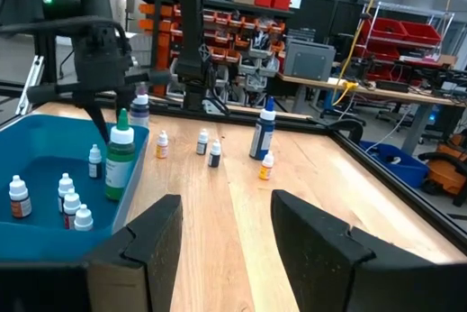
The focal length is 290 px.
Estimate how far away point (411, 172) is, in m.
2.359
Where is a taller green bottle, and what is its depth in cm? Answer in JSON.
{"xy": [121, 152], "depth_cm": 34.8}
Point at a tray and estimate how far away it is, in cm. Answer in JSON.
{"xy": [39, 150], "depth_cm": 44.7}
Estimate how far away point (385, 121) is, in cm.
397.5
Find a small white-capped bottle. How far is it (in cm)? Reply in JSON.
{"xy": [21, 205], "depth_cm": 31.4}
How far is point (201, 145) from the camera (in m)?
0.540
